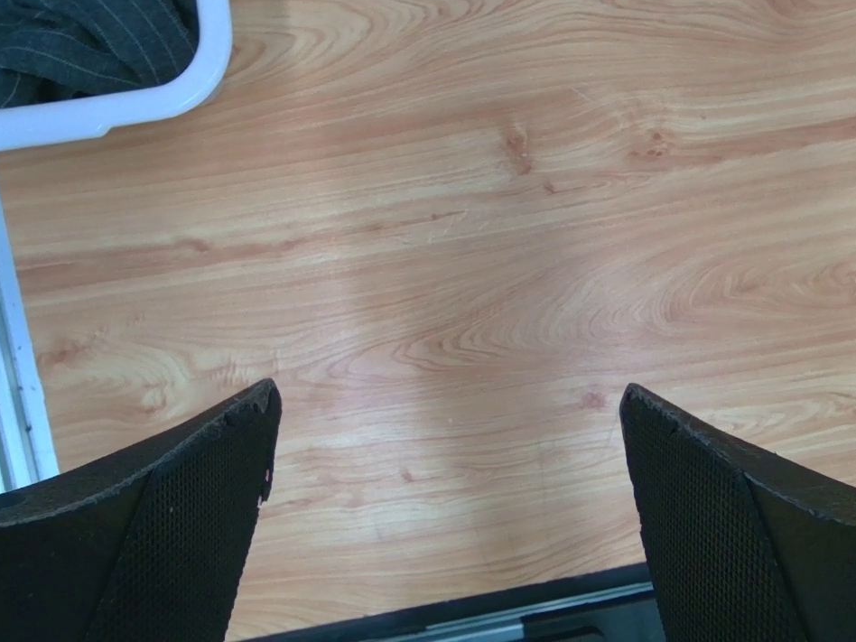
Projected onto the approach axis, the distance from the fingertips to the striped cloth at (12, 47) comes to 24.9 centimeters.
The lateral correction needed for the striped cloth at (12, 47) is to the left.
